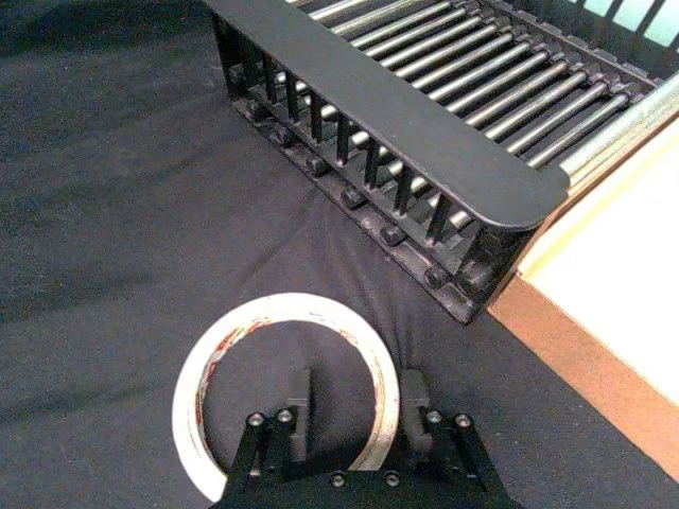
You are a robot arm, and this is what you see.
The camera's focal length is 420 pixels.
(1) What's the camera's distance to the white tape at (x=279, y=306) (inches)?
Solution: Depth: 7.8 inches.
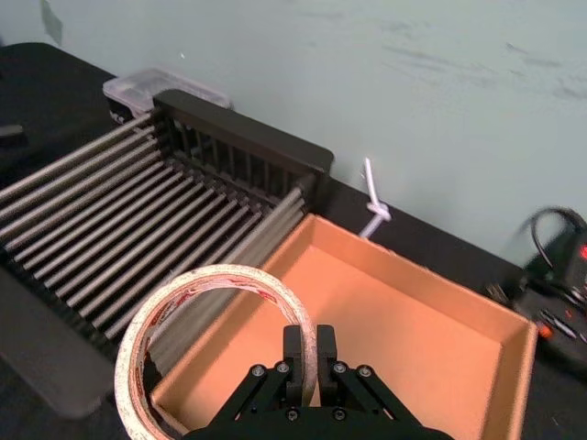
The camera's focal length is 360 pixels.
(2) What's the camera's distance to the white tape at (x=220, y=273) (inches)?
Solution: Depth: 7.5 inches.
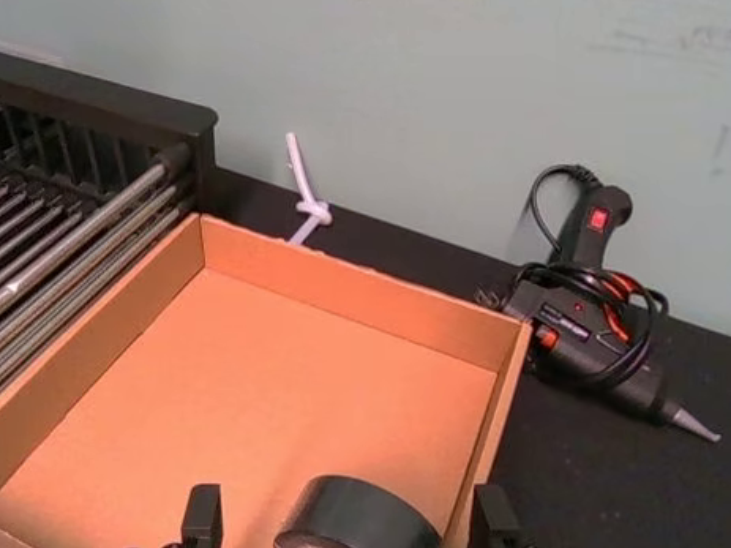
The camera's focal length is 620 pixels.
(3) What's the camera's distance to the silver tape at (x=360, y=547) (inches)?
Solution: Depth: 7.7 inches.
